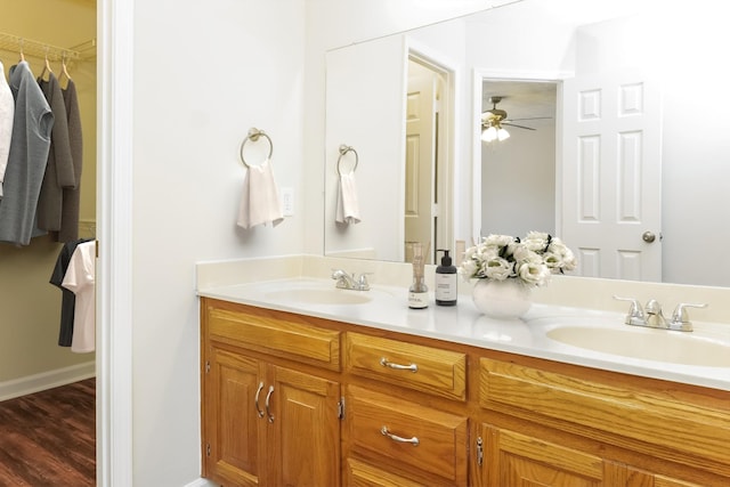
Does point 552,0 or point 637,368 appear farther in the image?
point 552,0

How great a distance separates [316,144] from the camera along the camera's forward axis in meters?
2.21

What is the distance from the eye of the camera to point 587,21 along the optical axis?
1544 mm

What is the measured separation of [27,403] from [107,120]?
82.9 inches

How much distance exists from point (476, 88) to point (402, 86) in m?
0.34

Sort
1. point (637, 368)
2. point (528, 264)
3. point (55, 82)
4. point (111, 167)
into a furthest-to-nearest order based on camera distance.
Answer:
point (55, 82), point (111, 167), point (528, 264), point (637, 368)

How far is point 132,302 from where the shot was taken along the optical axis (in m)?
1.63

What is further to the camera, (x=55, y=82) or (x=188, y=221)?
(x=55, y=82)

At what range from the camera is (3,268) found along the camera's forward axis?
277 cm

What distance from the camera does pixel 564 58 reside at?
159 cm

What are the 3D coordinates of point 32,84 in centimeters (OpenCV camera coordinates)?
(-161, -77, 230)

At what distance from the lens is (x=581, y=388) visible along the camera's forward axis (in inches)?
39.9

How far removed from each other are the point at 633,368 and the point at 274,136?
165cm

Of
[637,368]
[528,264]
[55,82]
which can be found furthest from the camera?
[55,82]

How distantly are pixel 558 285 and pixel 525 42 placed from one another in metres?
0.85

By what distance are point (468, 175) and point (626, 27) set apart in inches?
26.4

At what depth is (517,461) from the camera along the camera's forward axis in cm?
110

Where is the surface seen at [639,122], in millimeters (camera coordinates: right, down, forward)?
(841, -371, 1460)

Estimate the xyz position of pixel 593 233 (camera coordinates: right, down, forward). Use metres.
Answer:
(0.74, -0.03, 1.54)

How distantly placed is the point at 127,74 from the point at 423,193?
114cm

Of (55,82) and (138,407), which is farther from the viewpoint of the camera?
(55,82)

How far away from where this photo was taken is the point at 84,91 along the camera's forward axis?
3.15 meters

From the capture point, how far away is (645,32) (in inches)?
57.0
